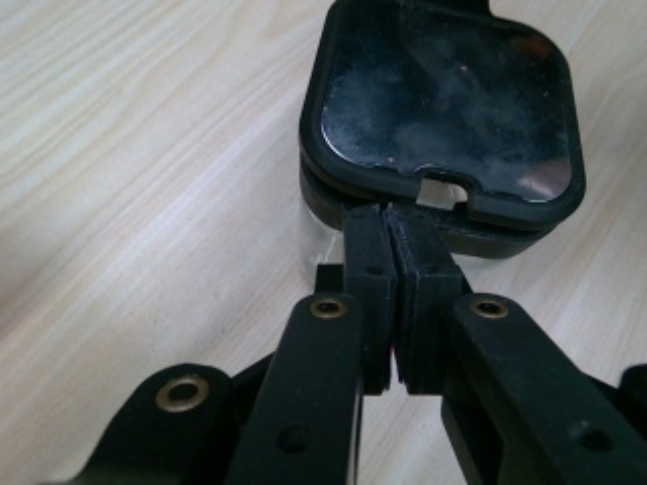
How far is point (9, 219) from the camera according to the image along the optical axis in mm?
188

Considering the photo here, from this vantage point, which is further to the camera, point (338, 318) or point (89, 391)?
point (89, 391)

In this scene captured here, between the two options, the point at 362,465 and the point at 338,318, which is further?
the point at 362,465

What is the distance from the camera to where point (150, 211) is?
0.636 ft

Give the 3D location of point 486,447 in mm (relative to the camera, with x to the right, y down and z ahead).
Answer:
(24, 31, 64)

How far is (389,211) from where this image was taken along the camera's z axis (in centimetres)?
9.9

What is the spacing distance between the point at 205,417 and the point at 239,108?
0.611ft

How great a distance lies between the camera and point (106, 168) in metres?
0.200

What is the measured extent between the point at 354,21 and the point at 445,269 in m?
0.087

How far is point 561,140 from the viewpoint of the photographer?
0.116 meters

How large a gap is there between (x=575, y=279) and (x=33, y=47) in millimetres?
282

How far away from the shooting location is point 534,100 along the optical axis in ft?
0.398

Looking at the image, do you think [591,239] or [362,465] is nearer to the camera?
[362,465]

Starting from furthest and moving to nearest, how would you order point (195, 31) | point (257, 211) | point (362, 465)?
1. point (195, 31)
2. point (257, 211)
3. point (362, 465)

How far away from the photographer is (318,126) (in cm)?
11.1

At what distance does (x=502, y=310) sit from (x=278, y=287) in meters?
0.125

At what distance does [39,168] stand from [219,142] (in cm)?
7.7

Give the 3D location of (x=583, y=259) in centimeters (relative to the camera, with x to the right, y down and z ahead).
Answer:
(12.4, 0.8, 20.0)

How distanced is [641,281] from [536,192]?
13.6 cm

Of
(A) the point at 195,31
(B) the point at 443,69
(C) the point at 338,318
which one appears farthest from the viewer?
(A) the point at 195,31

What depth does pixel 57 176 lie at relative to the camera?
0.196 meters

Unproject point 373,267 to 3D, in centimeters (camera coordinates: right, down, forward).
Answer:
(0.9, 0.5, 8.1)

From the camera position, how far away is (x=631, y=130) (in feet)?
0.760
